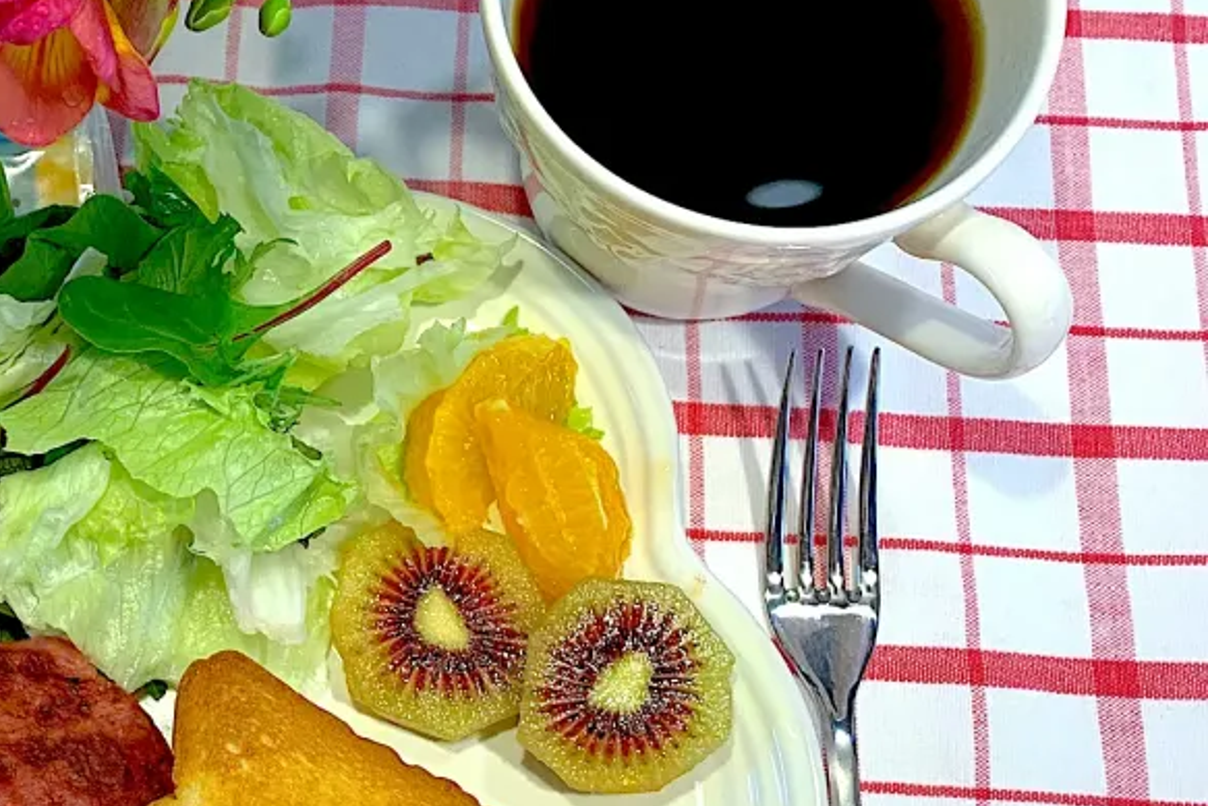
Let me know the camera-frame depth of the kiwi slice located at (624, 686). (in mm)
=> Approximately 540 millimeters.
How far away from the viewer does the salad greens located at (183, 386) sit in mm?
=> Approximately 551 millimeters.
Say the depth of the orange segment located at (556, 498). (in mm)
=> Approximately 552 millimeters.
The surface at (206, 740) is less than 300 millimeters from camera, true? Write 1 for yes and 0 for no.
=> 0
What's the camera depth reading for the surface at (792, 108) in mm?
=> Approximately 542 millimeters.
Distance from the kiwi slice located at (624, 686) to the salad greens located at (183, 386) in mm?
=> Approximately 101 millimeters.
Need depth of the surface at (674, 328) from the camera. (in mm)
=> Approximately 600 millimeters.
